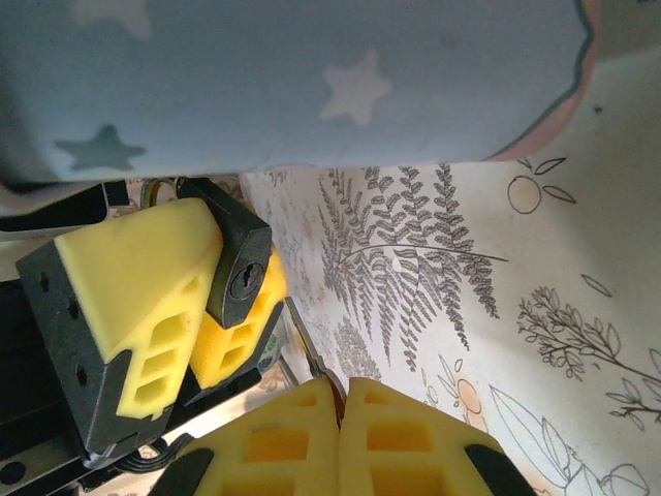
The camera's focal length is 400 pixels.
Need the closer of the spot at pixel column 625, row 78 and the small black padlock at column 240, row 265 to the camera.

the spot at pixel column 625, row 78

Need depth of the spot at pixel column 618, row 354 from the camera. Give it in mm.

68 millimeters

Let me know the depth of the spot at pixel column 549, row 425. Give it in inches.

3 inches

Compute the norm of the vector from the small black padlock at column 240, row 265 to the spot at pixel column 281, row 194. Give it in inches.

8 inches

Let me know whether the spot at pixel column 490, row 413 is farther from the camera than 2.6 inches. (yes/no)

yes

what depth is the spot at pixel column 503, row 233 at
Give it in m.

0.09 meters

